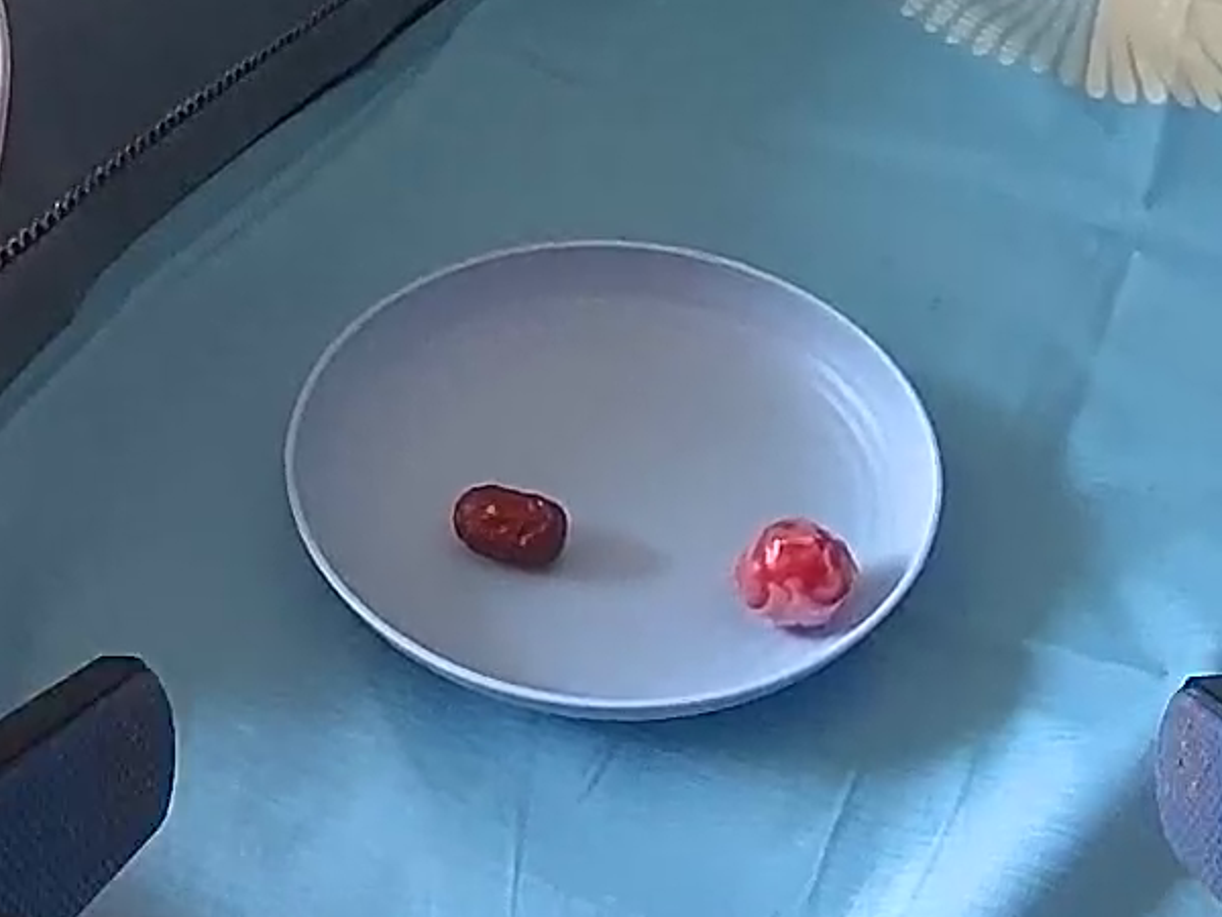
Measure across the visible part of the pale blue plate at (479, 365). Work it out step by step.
Physical size ~ 19.2 cm
Opposite edges: (286, 481), (941, 481)
Size in the image = 941 - 286 = 655 px
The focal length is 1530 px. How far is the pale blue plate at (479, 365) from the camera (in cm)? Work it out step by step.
Depth = focal length * physical size / size in the image = 1530 * 19.2 / 655 = 44.8 cm
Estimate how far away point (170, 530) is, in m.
0.432
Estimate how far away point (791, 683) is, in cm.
39.0
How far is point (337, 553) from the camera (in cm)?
41.8
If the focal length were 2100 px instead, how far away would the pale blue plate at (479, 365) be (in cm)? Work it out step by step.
Depth = focal length * physical size / size in the image = 2100 * 19.2 / 655 = 61.6 cm
